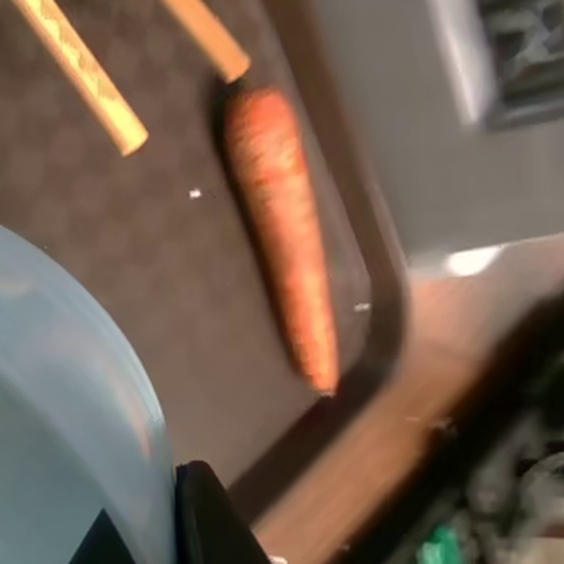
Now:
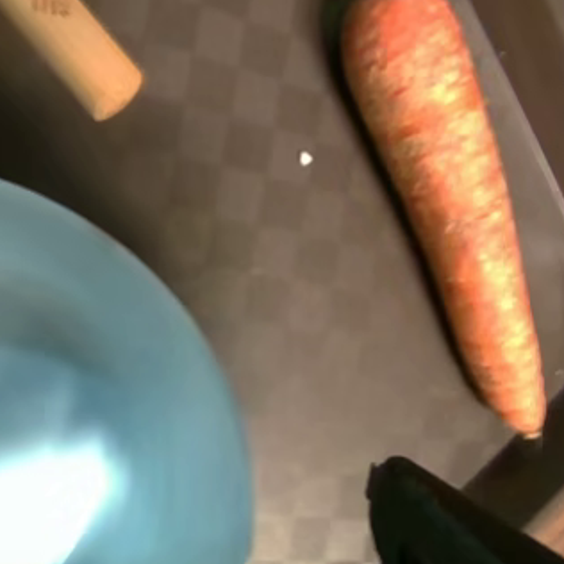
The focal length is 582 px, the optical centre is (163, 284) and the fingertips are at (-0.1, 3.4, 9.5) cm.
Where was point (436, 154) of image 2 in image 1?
[277, 198]
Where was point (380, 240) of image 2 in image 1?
[239, 253]
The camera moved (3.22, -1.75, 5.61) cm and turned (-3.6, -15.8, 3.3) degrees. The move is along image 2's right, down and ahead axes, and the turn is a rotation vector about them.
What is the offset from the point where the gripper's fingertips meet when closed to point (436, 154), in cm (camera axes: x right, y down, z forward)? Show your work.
In image 1: (277, 198)
Lens distortion: small, but the parallax is too slight for a reliable depth
Depth ≈ 13.8 cm
Right of the camera = (x - centre x) × depth / focal length = (436 - 163) × 13.8 / 582 = 6.5 cm
Down from the camera = (y - centre y) × depth / focal length = (154 - 284) × 13.8 / 582 = -3.1 cm
From the fingertips = (right, down, depth) - fingertips = (6.5, -3.1, 13.8) - (-0.1, 3.4, 9.5) = (6.6, -6.5, 4.3) cm
Would the fingertips close on that exact spot? no
